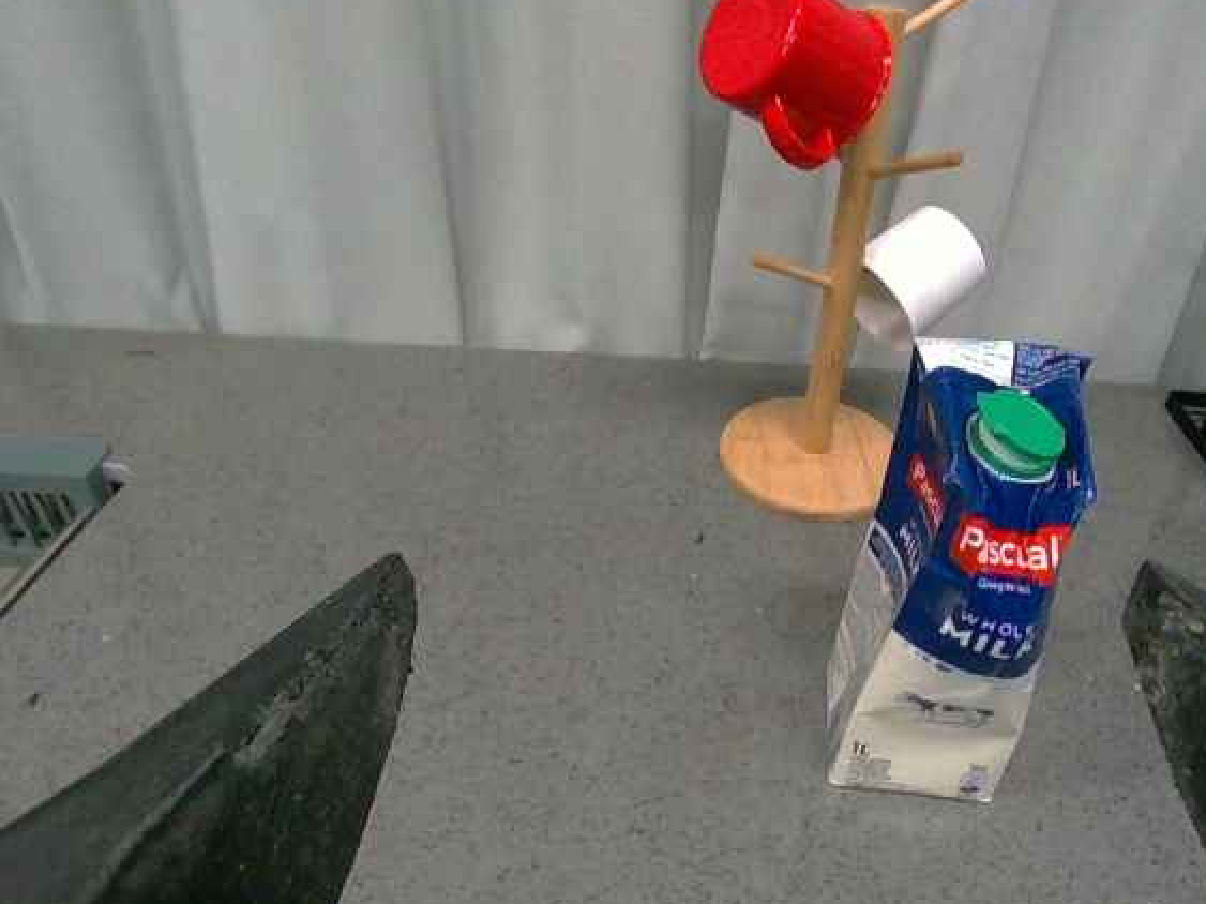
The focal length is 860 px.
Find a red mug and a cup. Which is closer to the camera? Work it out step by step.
Red mug: pixel (793, 56), depth ≈ 38.5 cm
Cup: pixel (926, 264), depth ≈ 51.1 cm
Depths: 38.5 < 51.1
Closer: red mug
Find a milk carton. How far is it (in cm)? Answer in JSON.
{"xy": [988, 493], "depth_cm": 28.9}
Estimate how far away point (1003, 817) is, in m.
0.380
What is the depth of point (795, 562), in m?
0.510
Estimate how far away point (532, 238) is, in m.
0.656
